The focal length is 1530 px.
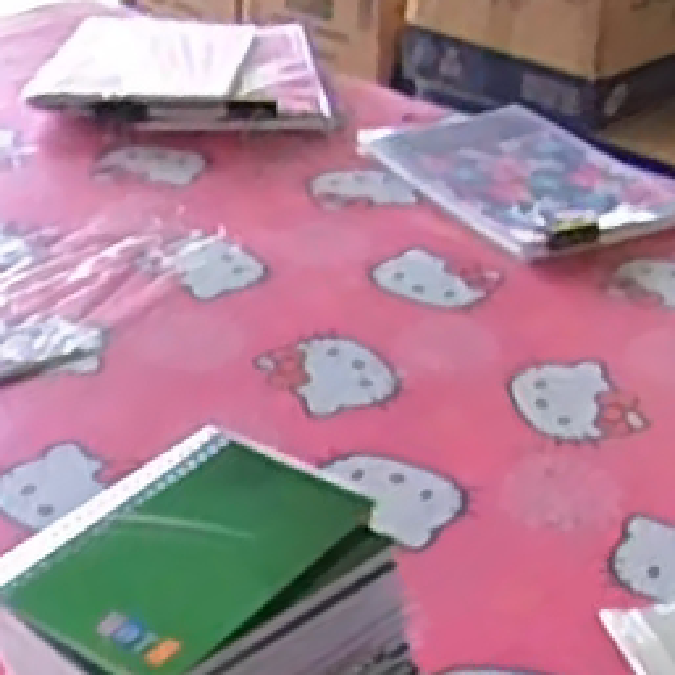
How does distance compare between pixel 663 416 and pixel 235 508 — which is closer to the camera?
pixel 235 508

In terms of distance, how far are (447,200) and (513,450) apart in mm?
307

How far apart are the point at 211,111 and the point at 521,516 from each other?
1.740 ft

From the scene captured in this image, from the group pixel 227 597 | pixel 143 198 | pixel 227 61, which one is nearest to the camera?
pixel 227 597

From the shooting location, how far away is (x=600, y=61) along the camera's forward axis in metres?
2.01

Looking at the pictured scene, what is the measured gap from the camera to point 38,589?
1.780 feet

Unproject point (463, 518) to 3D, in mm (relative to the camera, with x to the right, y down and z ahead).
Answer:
(64, 92, 775)

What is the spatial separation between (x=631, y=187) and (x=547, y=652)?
1.629 ft

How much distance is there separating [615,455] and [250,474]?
0.27 meters

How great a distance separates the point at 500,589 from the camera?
2.420 ft

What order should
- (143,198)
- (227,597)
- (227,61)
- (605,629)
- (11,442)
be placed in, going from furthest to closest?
(227,61)
(143,198)
(11,442)
(605,629)
(227,597)

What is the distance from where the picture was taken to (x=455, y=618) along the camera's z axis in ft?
2.38

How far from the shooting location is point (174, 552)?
1.853 feet

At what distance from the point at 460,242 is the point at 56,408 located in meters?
0.32

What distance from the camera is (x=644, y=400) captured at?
2.841 feet

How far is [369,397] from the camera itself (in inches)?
34.06

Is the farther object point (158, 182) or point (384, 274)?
point (158, 182)

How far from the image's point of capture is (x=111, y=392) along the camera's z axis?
0.86 meters

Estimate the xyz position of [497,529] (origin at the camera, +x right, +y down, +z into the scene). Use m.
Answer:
(0.081, 0.097, 0.773)

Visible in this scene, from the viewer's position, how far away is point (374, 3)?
231.5 cm

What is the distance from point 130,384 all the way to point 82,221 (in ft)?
0.69

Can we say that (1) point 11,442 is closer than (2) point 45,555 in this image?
No

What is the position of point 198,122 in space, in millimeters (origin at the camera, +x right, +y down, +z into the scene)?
(-109, -169, 1195)
